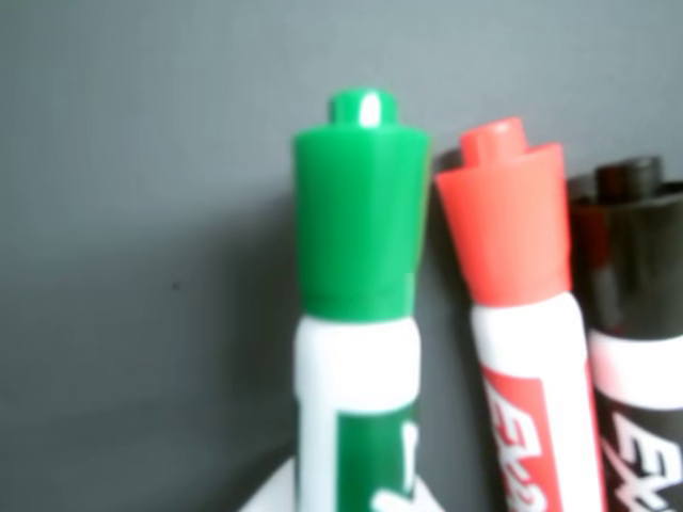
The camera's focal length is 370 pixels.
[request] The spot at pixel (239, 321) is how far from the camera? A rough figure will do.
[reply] 8 cm
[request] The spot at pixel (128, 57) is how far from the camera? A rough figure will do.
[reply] 6 cm
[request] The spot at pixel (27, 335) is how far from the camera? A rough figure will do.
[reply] 8 cm
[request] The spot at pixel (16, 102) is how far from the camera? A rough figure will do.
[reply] 7 cm
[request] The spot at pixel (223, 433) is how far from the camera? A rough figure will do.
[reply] 9 cm
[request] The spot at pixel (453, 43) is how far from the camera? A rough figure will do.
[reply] 6 cm
